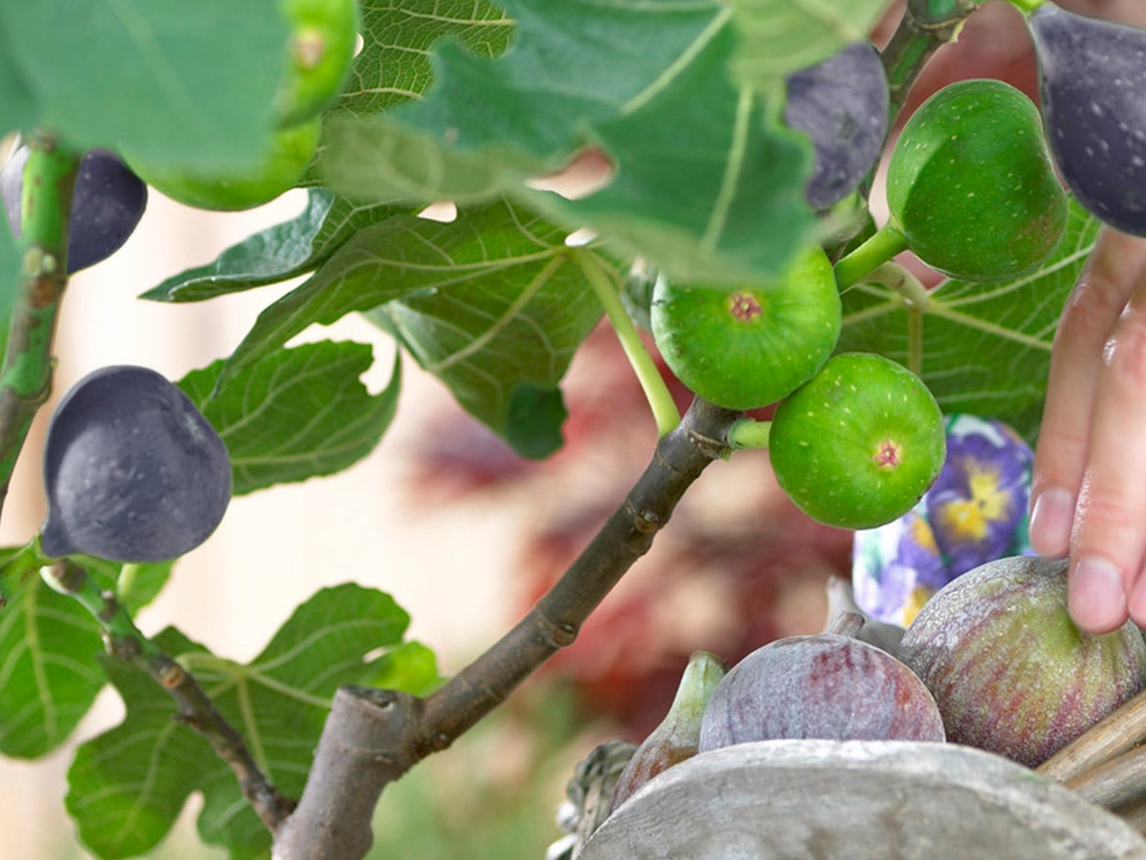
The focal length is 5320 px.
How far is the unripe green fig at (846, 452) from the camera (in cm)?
109.2
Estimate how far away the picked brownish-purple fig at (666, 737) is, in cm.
113.1
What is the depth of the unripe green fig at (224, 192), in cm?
102.3
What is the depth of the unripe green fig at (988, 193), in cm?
110.0
